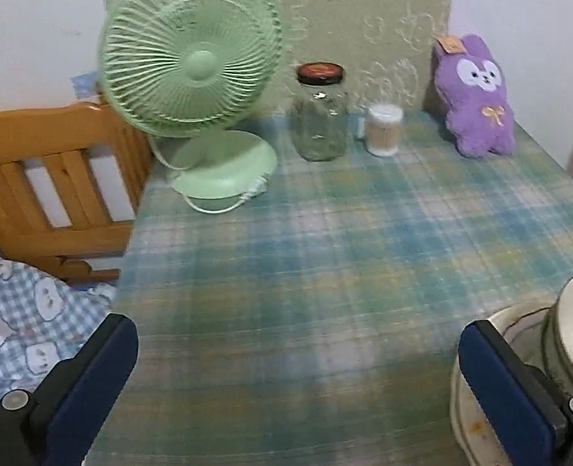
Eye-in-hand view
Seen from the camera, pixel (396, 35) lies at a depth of 59.9 cm.
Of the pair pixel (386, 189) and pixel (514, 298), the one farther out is pixel (386, 189).
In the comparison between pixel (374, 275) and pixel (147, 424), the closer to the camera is pixel (147, 424).
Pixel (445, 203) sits 51.3 cm from the camera.
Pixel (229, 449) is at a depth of 29.3 cm.
